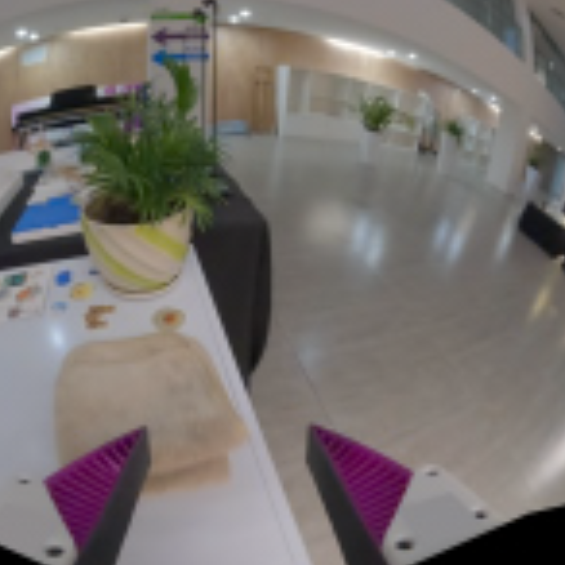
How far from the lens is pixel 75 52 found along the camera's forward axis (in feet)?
11.523

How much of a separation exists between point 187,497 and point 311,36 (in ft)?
21.413

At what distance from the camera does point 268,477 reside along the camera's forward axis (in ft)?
1.050

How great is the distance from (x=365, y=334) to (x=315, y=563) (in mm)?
1212

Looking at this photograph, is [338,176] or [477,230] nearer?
[477,230]

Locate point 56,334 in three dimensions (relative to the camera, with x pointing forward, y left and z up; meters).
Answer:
(0.424, 0.338, -0.076)

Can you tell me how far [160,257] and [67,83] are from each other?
5448mm

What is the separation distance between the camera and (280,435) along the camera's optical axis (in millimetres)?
1260

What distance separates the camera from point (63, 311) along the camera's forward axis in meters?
0.466

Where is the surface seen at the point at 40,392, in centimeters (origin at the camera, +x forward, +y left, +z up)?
(34.0, 30.9, -14.2)

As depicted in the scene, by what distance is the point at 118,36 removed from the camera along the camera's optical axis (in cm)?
369.6

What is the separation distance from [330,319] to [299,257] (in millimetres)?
634

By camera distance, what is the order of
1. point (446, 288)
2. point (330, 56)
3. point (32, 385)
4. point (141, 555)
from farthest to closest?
point (330, 56) > point (446, 288) > point (32, 385) > point (141, 555)

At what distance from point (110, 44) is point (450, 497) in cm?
583.7

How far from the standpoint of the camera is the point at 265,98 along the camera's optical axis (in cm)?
530.9

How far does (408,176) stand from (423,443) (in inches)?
174.59

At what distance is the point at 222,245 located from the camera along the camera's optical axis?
817mm

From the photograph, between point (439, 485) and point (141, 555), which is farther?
point (141, 555)

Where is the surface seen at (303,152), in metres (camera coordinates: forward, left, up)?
(4.791, -0.365, 1.923)

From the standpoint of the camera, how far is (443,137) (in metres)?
5.298

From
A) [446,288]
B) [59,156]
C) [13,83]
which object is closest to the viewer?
[59,156]

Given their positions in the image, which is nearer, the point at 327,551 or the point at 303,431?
the point at 327,551

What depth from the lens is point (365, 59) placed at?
5395 millimetres
